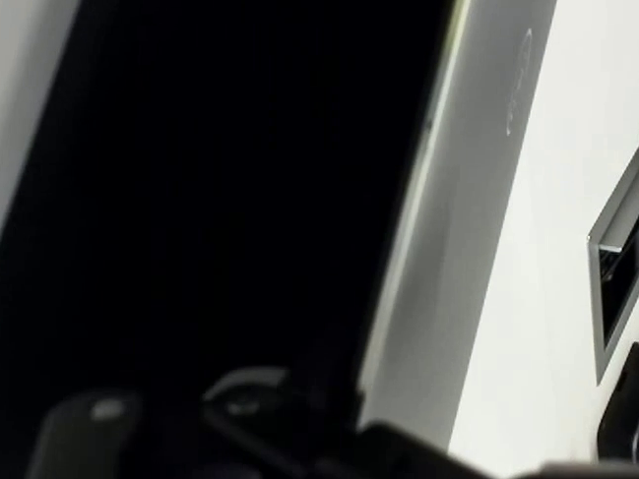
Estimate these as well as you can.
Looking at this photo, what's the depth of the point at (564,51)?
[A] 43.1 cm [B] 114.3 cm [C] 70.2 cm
A
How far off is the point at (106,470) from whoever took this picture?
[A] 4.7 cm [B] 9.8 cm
B
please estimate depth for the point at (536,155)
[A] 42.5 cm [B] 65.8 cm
A
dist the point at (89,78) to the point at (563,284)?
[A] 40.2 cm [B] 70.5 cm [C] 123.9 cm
A
